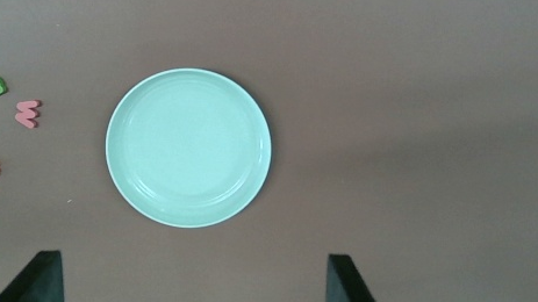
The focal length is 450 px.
### Which way is the blue plate @ <187, 134> from the fingertips, left or right, and how far?
Close to 3.6 cm left.

### How far in the gripper's pointing direction does the blue plate @ <187, 134> lie beyond the fingertips?
Roughly 39.2 cm ahead of the tips.

